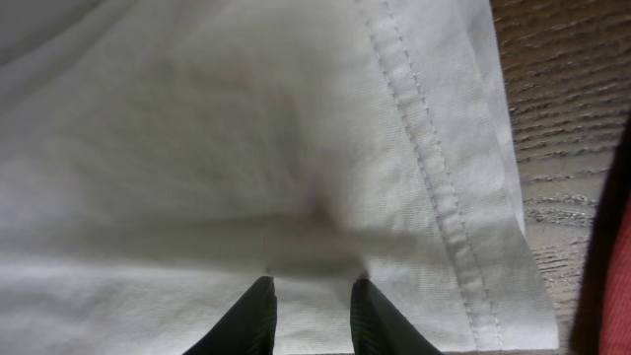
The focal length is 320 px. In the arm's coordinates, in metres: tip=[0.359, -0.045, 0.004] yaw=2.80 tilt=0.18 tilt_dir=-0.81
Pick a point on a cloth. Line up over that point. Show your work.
Cloth: pixel (248, 138)
Spot straight below the gripper: (317, 272)
Error right in the picture ~ -0.022 m
Error up in the picture ~ 0.043 m
Picture right, in the arm's axes = (cos(yaw), sin(yaw)) = (cos(2.80), sin(2.80)) = (-0.942, 0.335)
Picture up, in the arm's axes = (-sin(yaw), cos(yaw)) = (-0.335, -0.942)
Move = error right * picture right + error up * picture up = -0.022 * (-0.942, 0.335) + 0.043 * (-0.335, -0.942) = (0.006, -0.048) m
Goal = tip + move = (0.359, -0.045) + (0.006, -0.048) = (0.365, -0.093) m
Length of the move = sqrt(0.006**2 + (-0.048)**2) = 0.048 m
Lined up before moving (within 0.02 m)? 0.048 >= 0.02, so no
